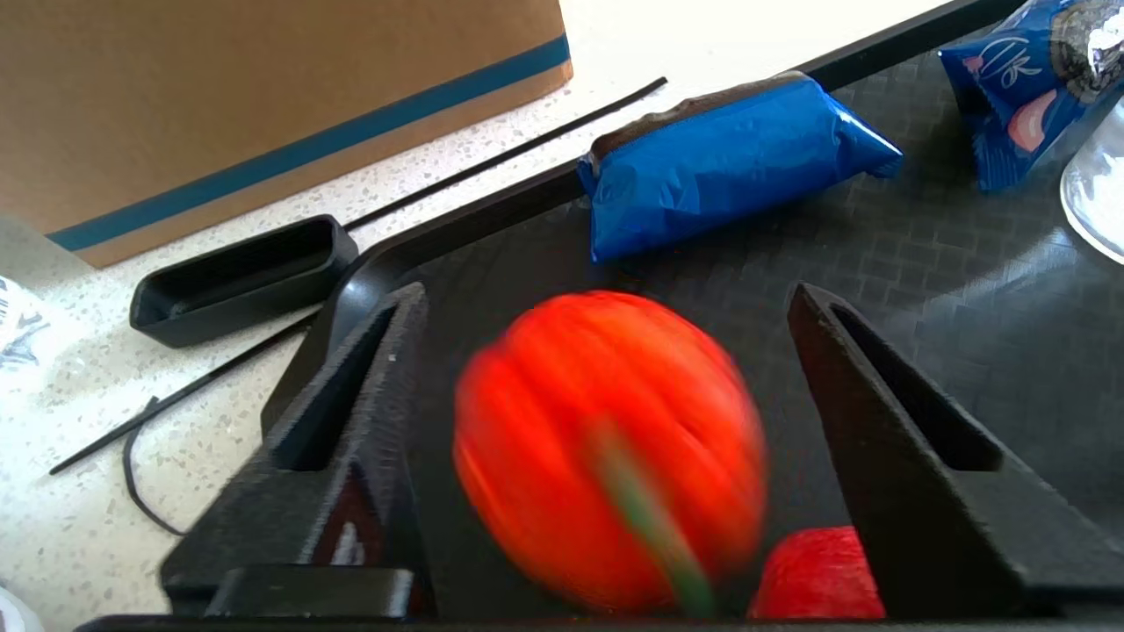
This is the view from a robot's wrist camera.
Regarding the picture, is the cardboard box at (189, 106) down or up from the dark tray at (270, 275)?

Up.

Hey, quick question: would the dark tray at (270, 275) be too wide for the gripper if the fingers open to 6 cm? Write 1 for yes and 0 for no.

0

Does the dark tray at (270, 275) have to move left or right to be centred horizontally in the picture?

Right.

